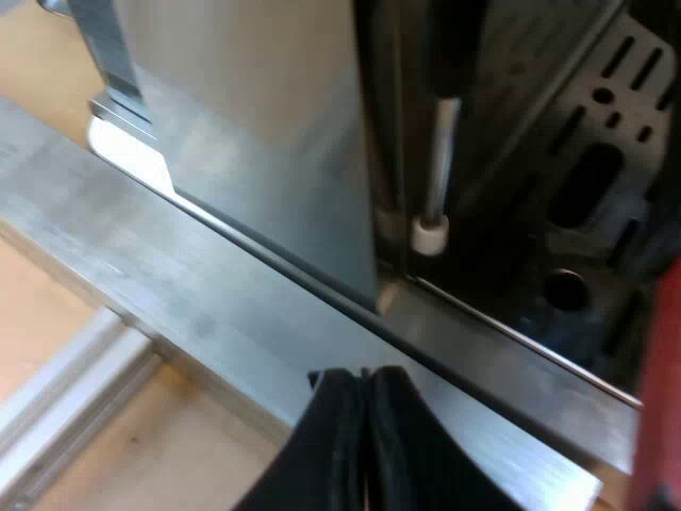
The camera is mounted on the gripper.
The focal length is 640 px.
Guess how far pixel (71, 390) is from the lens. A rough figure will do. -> 0.27m
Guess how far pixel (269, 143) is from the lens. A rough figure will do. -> 0.23m
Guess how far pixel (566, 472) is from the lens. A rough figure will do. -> 0.23m
